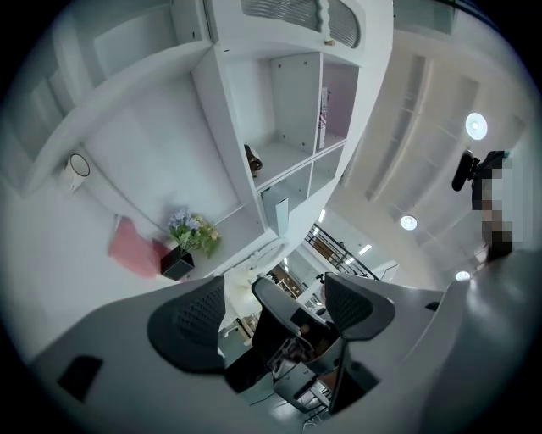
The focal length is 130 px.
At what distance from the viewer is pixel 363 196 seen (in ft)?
16.299

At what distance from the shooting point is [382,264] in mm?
4627

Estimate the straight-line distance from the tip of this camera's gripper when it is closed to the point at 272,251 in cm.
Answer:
165.0

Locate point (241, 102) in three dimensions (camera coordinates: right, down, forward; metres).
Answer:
(-0.126, -0.458, 0.415)

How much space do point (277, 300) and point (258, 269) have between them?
1.753 m

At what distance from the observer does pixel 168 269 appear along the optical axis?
0.421m

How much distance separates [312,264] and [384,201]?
12.983 ft

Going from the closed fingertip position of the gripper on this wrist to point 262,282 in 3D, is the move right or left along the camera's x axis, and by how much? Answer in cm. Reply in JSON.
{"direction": "left", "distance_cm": 2.2}

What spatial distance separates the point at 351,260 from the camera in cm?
468.6

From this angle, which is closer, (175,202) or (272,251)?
(175,202)

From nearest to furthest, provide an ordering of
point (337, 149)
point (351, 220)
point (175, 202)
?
1. point (175, 202)
2. point (337, 149)
3. point (351, 220)

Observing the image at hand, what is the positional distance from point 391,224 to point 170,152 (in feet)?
21.837

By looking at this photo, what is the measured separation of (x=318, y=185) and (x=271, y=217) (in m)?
0.471

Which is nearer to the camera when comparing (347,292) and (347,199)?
(347,292)

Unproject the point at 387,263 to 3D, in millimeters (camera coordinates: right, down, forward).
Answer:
(5166, 2172, 4401)

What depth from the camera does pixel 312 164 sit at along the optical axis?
22.72 inches

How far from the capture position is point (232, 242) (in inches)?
26.10

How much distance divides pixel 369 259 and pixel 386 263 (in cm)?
82.0

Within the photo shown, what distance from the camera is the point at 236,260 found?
118.8 centimetres

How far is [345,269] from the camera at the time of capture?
13.881 feet

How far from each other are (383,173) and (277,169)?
5.493 meters

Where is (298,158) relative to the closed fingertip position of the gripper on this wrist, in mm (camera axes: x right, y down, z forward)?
(104, -298, 412)

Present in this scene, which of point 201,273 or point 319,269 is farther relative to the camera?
point 319,269

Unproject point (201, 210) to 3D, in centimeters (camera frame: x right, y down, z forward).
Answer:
(-37.9, -2.4, 62.4)

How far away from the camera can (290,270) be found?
625.3cm

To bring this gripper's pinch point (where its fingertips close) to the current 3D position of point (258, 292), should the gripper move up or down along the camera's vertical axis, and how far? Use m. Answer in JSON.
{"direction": "down", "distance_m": 0.044}

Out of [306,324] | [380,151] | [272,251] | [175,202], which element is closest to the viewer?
[306,324]
